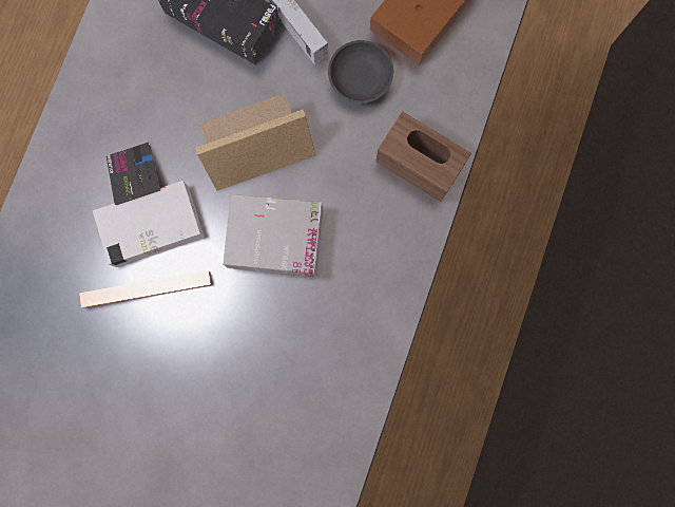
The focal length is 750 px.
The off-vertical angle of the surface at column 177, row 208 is 90 deg.
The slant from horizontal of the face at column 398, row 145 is 0 deg.
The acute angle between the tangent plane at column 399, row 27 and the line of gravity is 89 deg.
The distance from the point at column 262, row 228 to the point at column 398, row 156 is 18.4 centimetres.
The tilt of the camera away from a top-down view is 8 deg.
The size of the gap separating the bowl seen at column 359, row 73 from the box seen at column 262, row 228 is 13.6 centimetres.
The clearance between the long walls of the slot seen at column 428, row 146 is 2.3 centimetres.
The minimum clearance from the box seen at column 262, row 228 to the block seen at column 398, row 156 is 9.0 centimetres.
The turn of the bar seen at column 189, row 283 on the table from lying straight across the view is 10 deg.
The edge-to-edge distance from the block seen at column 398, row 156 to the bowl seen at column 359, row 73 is 3.9 centimetres.
